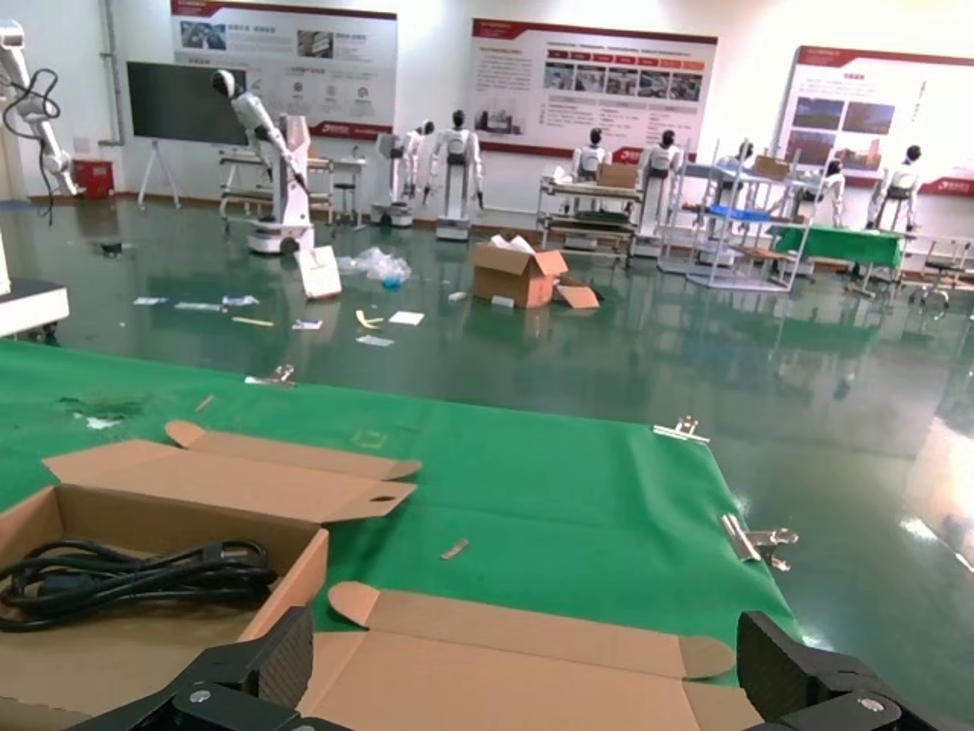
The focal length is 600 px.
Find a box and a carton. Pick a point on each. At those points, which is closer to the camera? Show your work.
Box: at (448, 663), depth ≈ 42.4 cm
Carton: at (515, 274), depth ≈ 455.4 cm
Comparison: 42.4 < 455.4
Closer: box
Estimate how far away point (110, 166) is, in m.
6.92
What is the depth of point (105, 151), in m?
6.90
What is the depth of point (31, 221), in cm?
593.3
